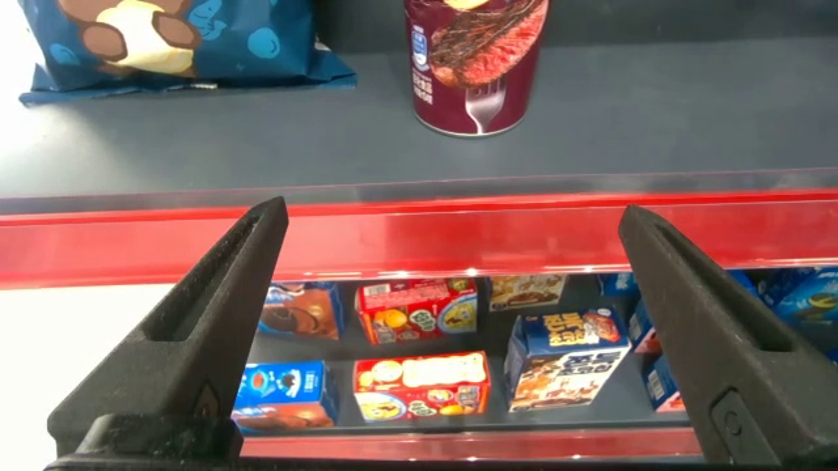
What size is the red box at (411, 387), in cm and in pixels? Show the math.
True size ≈ 14.4 cm
Endpoints: (354, 392), (490, 382)
Size in pixels = √((490 − 354)² + (392 − 382)²) = 136 px
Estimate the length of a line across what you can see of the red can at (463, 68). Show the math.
True size ≈ 6.0 cm
Endpoints: (411, 68), (534, 68)
Size in pixels = 534 − 411 = 123 px
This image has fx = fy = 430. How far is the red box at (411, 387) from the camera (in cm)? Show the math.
Depth = focal length × true size ÷ size in pixels = 430 × 14.4 ÷ 136 = 45.5 cm
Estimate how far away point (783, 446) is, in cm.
6.7
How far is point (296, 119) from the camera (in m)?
0.235
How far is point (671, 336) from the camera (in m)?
0.098
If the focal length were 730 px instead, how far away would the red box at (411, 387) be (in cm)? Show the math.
Depth = focal length × true size ÷ size in pixels = 730 × 14.4 ÷ 136 = 77.3 cm
